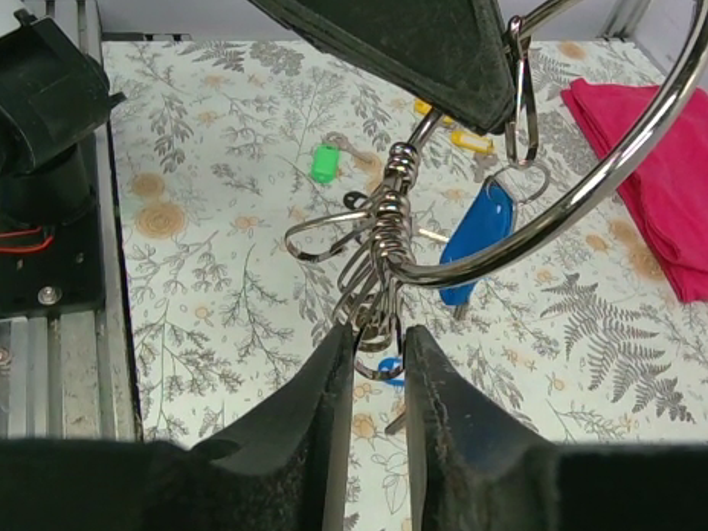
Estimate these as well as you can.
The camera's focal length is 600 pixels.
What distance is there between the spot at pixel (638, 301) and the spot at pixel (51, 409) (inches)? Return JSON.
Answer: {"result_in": 18.8}
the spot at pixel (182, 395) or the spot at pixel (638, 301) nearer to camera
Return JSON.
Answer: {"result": "spot at pixel (182, 395)"}
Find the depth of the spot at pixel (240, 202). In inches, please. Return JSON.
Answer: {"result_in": 20.5}
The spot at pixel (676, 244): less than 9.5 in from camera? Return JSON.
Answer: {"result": false}
